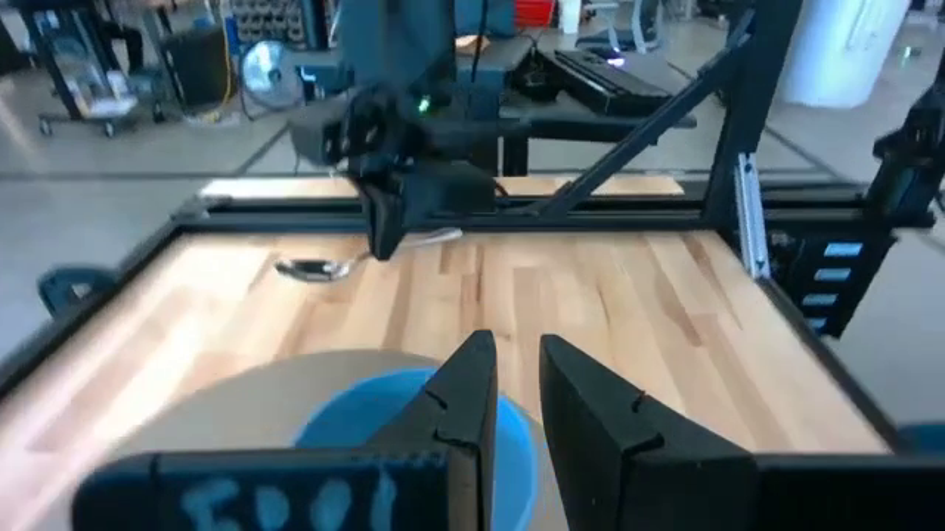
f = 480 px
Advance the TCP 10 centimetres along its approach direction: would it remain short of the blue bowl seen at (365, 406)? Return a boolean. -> true
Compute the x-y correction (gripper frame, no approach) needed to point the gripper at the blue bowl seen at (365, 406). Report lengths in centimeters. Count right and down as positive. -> -8.8, 14.7
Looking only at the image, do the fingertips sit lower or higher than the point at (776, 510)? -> higher
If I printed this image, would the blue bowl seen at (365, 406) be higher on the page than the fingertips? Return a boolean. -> false
